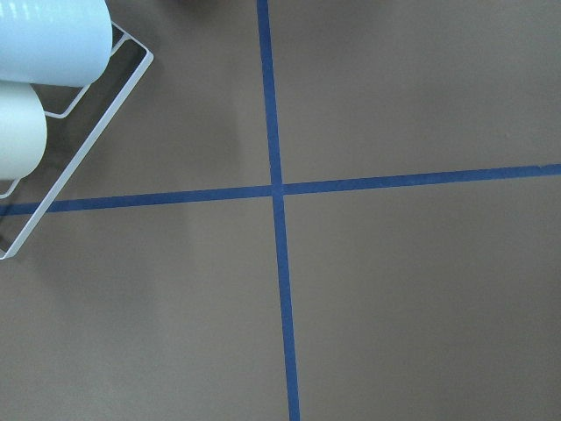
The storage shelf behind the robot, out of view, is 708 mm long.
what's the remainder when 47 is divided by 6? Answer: The remainder is 5, since 6 times 7 is 42.
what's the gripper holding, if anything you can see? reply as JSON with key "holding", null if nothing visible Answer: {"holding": null}
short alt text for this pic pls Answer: White rounded items and frame on a taped surface
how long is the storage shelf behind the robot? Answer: 708 mm
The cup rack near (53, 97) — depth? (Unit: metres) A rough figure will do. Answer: ~0.35 m
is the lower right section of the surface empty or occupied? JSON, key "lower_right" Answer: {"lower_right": "empty"}
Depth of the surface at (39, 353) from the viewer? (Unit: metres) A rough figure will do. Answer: ~0.37 m
